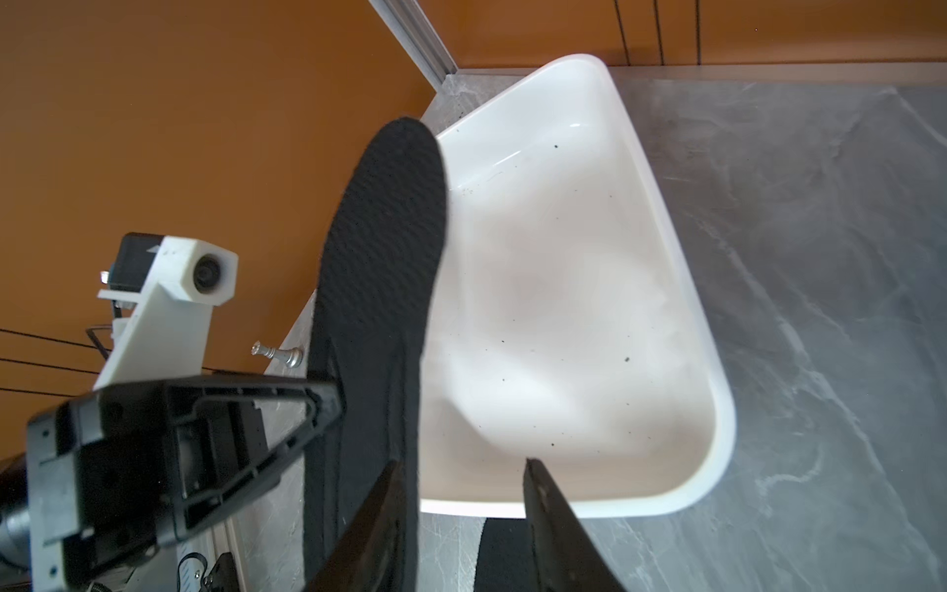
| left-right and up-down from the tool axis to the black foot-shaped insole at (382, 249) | Left 45 mm / up 25 mm |
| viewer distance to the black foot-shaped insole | 180 mm |
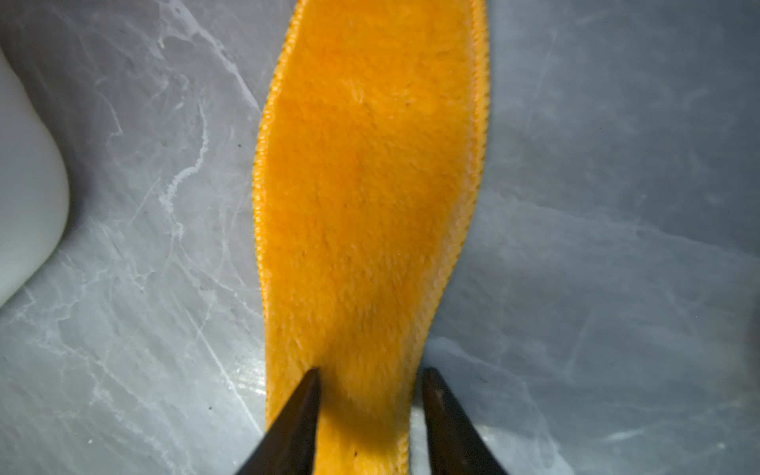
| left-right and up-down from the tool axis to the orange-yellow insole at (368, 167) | Left 2 mm / up 65 mm |
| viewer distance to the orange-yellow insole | 94 mm |
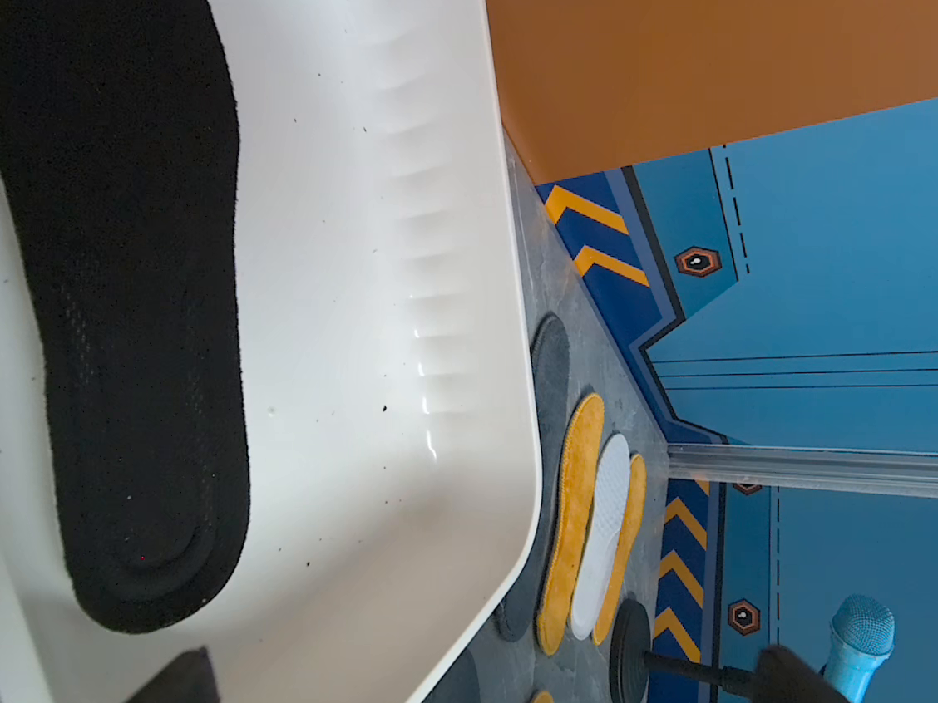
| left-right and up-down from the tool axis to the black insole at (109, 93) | Left 128 mm / up 79 mm |
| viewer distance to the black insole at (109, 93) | 189 mm |
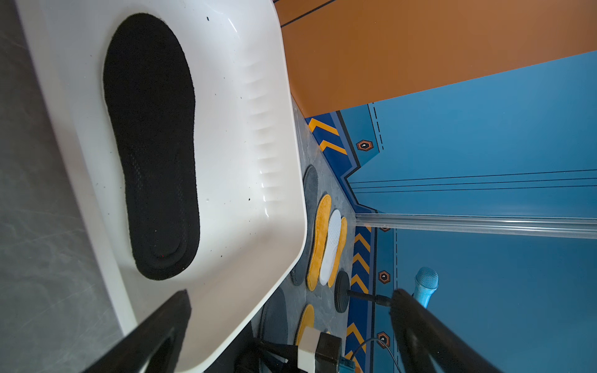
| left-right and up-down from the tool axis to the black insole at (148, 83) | Left 135 mm / up 78 mm |
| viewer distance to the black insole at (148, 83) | 196 mm |
